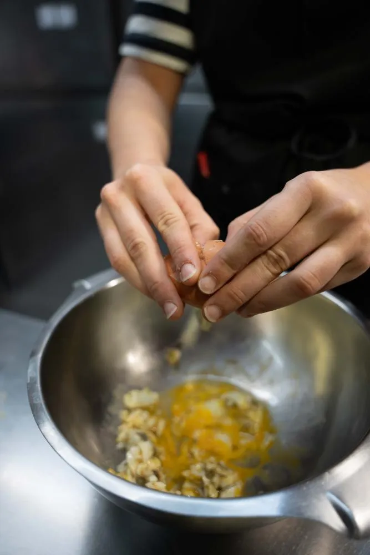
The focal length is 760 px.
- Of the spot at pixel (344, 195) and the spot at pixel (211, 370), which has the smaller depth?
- the spot at pixel (344, 195)
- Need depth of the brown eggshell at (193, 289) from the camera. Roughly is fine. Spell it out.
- fifty-one centimetres
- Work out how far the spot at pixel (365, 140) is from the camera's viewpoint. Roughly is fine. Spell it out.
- sixty-six centimetres
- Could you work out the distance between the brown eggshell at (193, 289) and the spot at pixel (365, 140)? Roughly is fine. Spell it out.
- twenty-four centimetres
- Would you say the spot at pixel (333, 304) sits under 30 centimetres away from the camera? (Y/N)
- N
